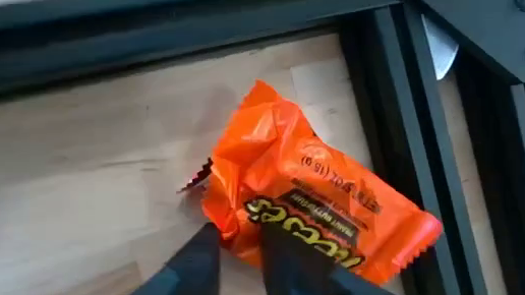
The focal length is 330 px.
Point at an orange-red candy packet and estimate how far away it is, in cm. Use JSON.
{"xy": [321, 209], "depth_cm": 9.9}
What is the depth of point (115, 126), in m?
0.11
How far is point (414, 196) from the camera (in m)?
0.13
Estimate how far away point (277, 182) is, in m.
0.10
